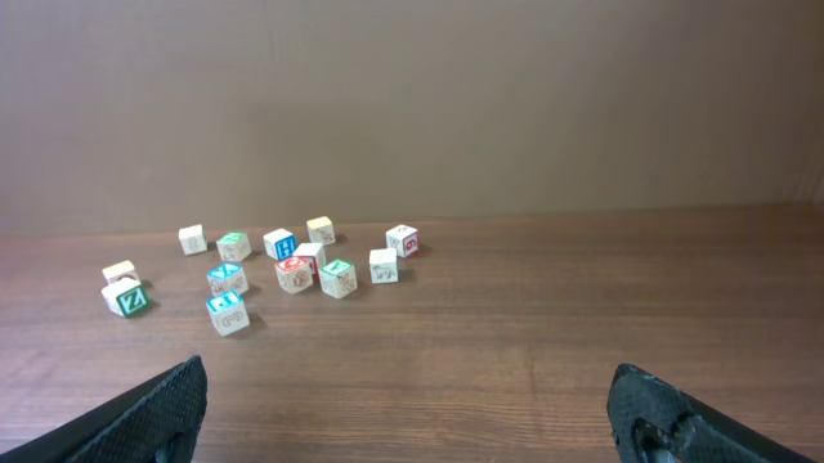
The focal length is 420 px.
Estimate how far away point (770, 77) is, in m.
0.512
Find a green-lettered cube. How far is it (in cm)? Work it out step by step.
Position in the image: (124, 293)
Edge pixels: (118, 280), (135, 314)
Apparent span = sqrt((135 - 118)^2 + (314 - 280)^2) = 38 px
Real span ≈ 4.2 cm
Depth = focal length * real span / apparent span = 420 * 4.2 / 38 = 46.4 cm
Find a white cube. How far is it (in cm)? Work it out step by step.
Position in the image: (227, 308)
Edge pixels: (221, 296), (234, 331)
Apparent span = sqrt((234 - 221)^2 + (331 - 296)^2) = 37 px
Real span ≈ 3.8 cm
Depth = focal length * real span / apparent span = 420 * 3.8 / 37 = 43.1 cm
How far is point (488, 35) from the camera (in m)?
0.515
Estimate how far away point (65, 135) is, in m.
0.617
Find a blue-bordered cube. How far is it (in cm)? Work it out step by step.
Position in the image: (278, 239)
Edge pixels: (266, 250), (295, 238)
Apparent span = sqrt((295 - 266)^2 + (250 - 238)^2) = 31 px
Real span ≈ 4.3 cm
Depth = focal length * real span / apparent span = 420 * 4.3 / 31 = 58.3 cm
